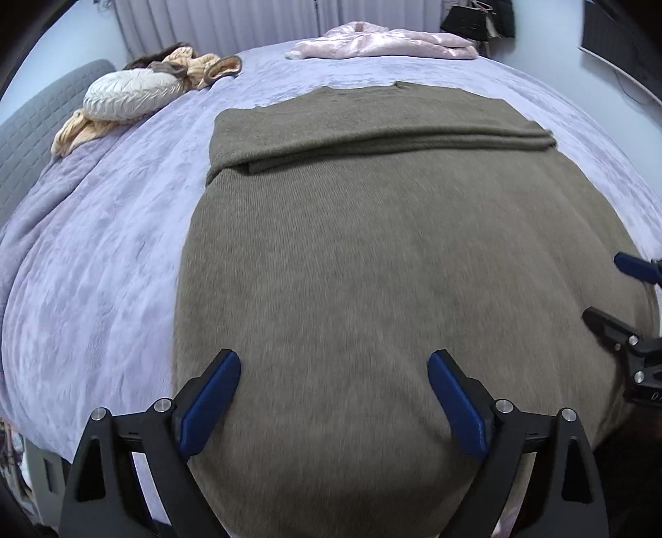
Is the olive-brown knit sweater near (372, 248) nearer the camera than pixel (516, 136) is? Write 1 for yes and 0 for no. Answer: 1
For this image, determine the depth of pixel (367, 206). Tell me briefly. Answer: From where the picture was taken, pixel (367, 206) is about 15.6 centimetres away.
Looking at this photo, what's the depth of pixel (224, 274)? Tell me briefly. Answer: Pixel (224, 274) has a depth from the camera of 13.3 centimetres.
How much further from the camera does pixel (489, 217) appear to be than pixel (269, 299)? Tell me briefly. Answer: The extra depth of pixel (489, 217) over pixel (269, 299) is 2.0 centimetres.
